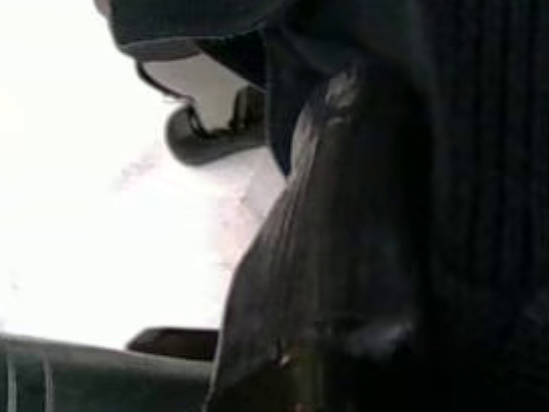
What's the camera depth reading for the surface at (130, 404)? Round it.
The depth is 30 centimetres.
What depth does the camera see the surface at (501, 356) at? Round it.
6 centimetres, roughly.
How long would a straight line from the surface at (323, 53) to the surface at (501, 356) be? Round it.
Close to 7 centimetres.
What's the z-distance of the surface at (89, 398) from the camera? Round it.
I'd estimate 28 centimetres.
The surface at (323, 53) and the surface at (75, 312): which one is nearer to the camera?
The surface at (323, 53) is nearer.
